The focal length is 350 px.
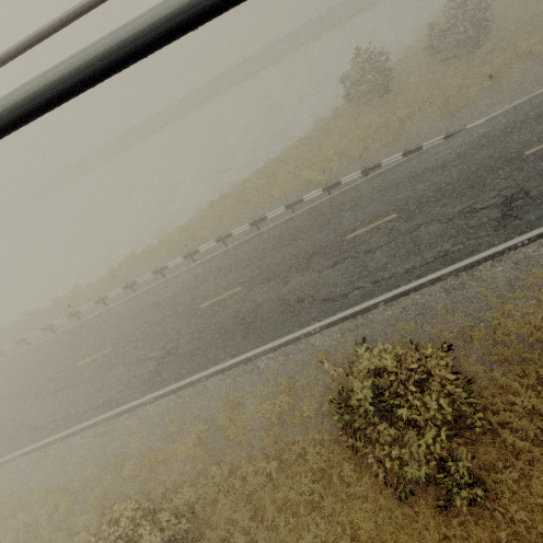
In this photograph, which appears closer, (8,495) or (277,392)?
(277,392)

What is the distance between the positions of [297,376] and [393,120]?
15.6 meters

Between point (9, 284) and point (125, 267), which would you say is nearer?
point (125, 267)

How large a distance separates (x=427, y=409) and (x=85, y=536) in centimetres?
1157

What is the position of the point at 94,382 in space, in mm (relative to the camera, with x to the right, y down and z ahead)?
(-8394, 5283, 15797)

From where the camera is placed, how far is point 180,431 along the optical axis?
12.5m

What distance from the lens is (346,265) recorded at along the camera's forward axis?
1445 cm

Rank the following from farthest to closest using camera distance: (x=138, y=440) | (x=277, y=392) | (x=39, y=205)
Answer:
(x=39, y=205)
(x=138, y=440)
(x=277, y=392)

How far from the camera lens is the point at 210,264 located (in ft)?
60.6

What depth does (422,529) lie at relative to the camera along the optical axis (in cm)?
809

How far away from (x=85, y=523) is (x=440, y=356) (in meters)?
12.6

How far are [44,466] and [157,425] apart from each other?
576 centimetres

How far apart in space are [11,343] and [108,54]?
27.8 metres

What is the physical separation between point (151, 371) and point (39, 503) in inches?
253

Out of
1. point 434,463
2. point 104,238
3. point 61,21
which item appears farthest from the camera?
point 104,238

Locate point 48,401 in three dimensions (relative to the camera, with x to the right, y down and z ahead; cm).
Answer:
(-1098, 640, 1622)

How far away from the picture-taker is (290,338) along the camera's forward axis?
1322cm

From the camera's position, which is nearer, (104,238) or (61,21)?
(61,21)

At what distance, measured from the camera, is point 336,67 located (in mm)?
31492

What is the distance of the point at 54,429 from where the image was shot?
586 inches

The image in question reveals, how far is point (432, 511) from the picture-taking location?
27.9 ft

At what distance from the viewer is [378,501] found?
29.7 feet
